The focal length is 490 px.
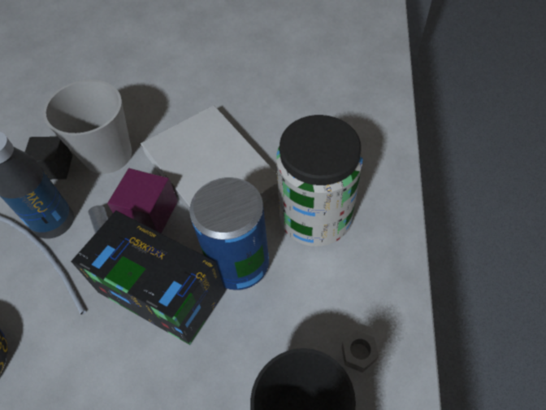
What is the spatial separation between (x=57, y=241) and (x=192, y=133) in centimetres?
19.9

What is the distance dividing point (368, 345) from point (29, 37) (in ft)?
2.180

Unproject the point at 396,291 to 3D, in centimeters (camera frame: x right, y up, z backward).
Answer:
(13.3, -9.3, -52.2)

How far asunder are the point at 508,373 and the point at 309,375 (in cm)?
95.4

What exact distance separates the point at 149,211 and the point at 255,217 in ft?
0.488

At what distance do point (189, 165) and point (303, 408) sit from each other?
0.302 m

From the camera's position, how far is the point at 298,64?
71.7 centimetres

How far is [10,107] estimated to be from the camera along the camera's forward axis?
2.260ft

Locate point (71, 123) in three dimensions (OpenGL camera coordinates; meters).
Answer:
(-0.240, 0.098, -0.608)

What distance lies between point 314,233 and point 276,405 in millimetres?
174

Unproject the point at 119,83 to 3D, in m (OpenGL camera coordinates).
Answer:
(-0.214, 0.170, -0.707)

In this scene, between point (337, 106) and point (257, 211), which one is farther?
point (337, 106)

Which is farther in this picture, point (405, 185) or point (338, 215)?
point (405, 185)

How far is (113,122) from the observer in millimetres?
556

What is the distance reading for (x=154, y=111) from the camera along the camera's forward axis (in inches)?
26.64

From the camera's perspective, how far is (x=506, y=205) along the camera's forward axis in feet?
4.728

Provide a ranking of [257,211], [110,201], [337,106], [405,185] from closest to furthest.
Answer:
1. [257,211]
2. [110,201]
3. [405,185]
4. [337,106]

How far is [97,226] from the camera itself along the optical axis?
56.1 centimetres

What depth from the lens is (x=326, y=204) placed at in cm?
47.6

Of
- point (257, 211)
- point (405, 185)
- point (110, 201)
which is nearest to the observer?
point (257, 211)

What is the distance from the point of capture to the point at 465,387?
3.838 ft

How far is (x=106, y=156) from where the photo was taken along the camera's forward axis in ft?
1.940

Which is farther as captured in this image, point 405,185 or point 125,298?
point 405,185
